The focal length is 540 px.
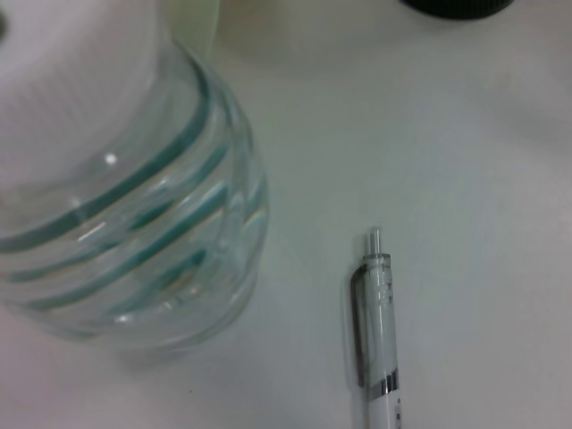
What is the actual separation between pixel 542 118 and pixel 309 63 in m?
0.107

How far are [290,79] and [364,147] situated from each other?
45mm

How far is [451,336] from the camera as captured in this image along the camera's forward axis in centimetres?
21.9

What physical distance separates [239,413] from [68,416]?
6.3 cm

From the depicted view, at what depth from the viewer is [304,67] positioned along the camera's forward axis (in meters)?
0.244

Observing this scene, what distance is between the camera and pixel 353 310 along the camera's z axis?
8.62 inches

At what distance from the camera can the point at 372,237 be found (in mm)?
227

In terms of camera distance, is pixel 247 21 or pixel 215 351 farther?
pixel 247 21

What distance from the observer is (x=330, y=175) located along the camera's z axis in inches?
9.15

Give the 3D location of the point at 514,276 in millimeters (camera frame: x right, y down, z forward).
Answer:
(97, 25, 227)

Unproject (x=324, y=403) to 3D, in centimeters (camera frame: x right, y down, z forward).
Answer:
(1.7, 7.2, 21.0)

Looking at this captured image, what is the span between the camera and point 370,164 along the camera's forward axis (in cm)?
23.5

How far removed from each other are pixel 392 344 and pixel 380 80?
0.378 feet

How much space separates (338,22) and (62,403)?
19.7cm

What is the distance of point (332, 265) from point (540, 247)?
8.8cm

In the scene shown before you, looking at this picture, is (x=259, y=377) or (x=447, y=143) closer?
(x=259, y=377)

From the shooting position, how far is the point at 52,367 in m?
0.207

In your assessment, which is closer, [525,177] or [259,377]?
[259,377]

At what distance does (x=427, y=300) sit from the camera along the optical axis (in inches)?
8.75

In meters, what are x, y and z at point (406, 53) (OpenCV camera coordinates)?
(0.057, -0.074, 0.249)

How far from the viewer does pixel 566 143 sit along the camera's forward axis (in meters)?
0.244
